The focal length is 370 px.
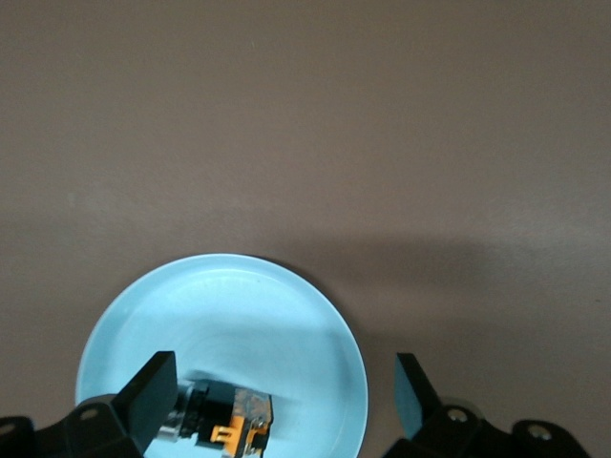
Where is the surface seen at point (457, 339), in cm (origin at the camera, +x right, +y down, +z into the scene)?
(10.2, 7.3, 25.2)

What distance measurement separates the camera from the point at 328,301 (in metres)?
0.24

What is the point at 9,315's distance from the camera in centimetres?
25.6

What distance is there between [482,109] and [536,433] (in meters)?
0.22

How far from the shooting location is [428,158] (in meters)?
0.25

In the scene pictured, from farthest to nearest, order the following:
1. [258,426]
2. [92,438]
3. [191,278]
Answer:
[191,278] → [258,426] → [92,438]

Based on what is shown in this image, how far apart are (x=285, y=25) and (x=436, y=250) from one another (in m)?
0.19

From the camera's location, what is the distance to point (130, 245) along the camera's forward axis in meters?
0.26

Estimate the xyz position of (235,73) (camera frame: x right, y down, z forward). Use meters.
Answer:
(-0.051, -0.111, 0.257)

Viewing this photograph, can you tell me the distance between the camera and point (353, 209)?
0.835 ft

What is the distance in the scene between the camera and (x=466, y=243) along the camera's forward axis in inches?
9.96

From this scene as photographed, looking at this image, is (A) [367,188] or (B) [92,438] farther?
(A) [367,188]

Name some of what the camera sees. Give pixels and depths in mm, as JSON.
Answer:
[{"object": "plate", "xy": [259, 304], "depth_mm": 248}, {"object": "switch", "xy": [226, 420], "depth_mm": 218}]

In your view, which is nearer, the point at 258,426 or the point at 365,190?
the point at 258,426

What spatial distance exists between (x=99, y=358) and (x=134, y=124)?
6.33 inches

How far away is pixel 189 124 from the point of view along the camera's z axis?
0.26m

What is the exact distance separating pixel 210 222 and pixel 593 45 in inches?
11.46

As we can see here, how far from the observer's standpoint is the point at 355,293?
25.3 centimetres
